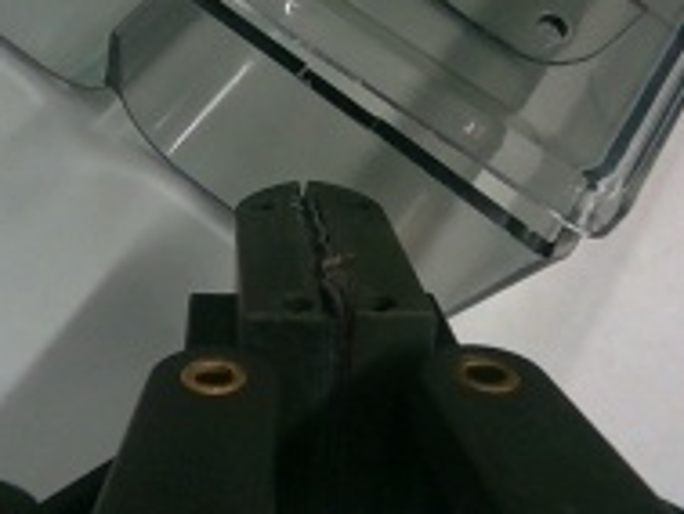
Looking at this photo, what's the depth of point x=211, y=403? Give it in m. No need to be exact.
0.07 metres
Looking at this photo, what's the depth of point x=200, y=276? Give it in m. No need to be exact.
0.12 metres
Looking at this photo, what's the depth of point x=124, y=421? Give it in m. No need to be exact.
0.11 metres
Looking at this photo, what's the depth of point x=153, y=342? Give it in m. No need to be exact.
0.12 metres
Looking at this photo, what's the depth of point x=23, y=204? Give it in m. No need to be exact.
0.12 metres
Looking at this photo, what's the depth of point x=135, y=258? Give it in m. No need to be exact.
0.12 metres
